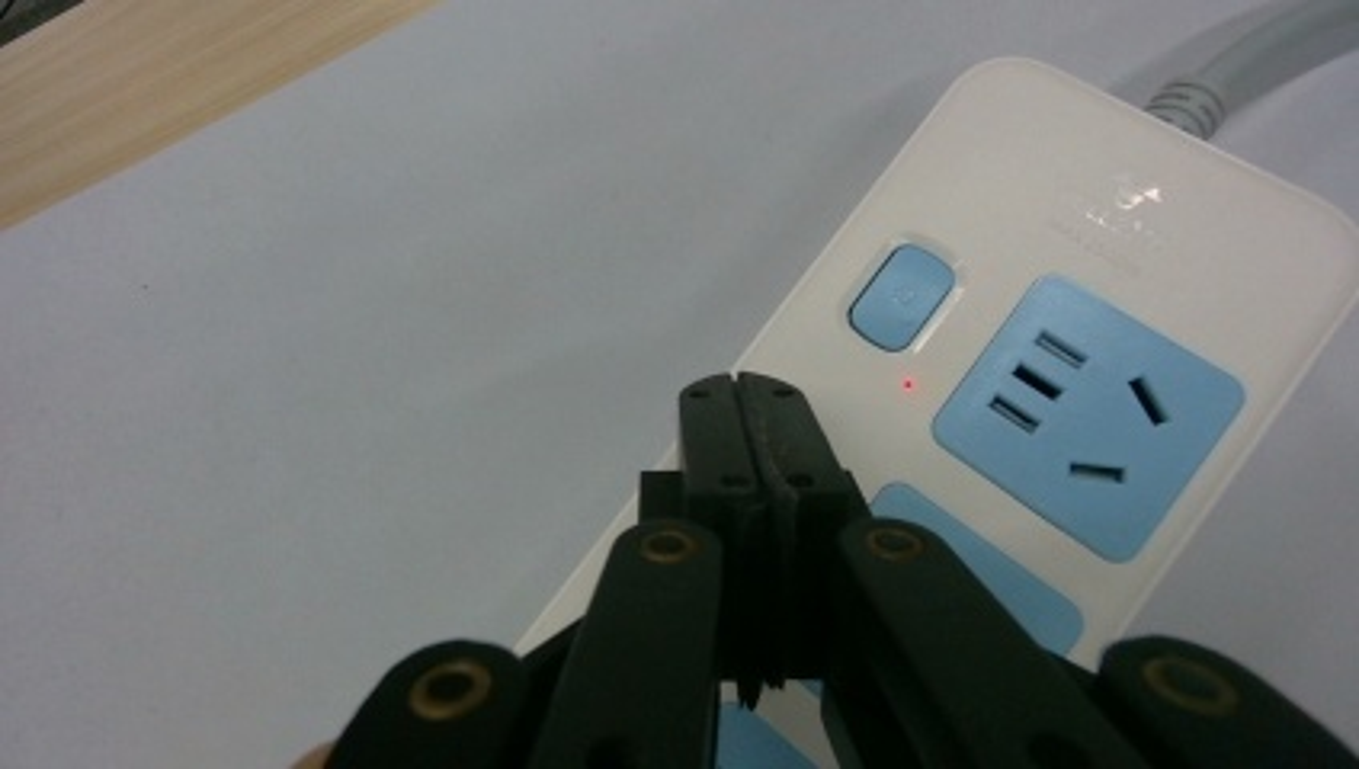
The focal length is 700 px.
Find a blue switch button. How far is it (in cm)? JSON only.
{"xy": [902, 296], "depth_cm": 11.5}
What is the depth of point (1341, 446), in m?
0.125
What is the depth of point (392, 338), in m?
0.164
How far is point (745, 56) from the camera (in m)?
0.165
